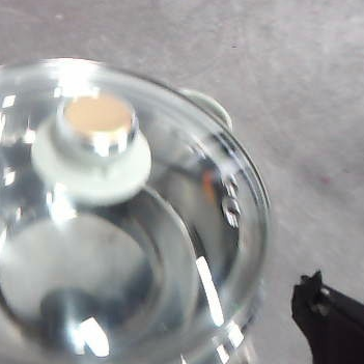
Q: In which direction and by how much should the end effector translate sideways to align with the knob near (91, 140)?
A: 2.5 cm left
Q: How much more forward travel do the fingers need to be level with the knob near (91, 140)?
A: 13.3 cm
